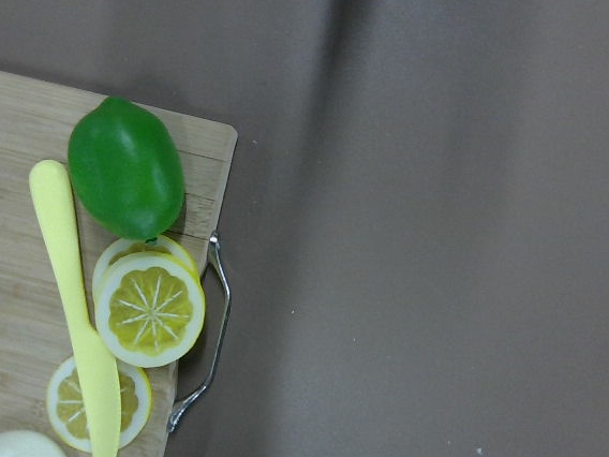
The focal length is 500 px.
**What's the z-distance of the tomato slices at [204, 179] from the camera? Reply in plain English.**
I can't see the tomato slices here.

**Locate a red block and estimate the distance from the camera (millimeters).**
I don't see any red block in this image.

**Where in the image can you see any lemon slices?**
[151, 307]

